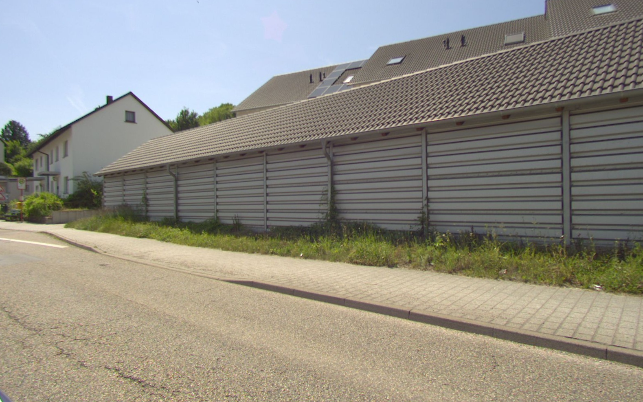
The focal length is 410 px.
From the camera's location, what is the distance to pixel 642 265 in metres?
5.75

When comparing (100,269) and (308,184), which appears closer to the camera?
(100,269)

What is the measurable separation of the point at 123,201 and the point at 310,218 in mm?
12697

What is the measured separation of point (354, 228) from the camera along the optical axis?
10.3 m

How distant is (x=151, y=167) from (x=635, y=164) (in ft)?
52.4

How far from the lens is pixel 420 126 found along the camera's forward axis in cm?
877

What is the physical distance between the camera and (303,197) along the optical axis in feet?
38.2

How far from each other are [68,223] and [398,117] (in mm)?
20682

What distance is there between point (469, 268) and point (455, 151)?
8.92 ft

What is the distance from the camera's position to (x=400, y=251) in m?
8.38

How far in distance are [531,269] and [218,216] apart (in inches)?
416

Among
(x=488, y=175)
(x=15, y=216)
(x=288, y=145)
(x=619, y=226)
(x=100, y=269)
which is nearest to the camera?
(x=619, y=226)

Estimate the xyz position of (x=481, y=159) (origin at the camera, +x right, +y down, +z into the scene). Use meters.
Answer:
(3.27, -0.82, 8.29)

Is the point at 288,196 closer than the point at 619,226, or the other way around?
the point at 619,226

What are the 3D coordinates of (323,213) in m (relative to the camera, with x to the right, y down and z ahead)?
(0.04, 0.33, 11.07)

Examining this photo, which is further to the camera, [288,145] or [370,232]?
[288,145]

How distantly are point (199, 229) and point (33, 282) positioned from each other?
696 cm

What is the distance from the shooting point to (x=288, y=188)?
477 inches

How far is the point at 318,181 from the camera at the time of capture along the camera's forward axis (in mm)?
11247

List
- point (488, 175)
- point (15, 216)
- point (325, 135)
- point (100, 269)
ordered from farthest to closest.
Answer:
point (15, 216) → point (325, 135) → point (100, 269) → point (488, 175)

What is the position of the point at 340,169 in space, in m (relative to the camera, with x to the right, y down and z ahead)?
(0.50, -0.82, 10.76)

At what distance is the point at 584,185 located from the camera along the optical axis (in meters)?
7.11

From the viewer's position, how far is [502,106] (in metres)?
7.79
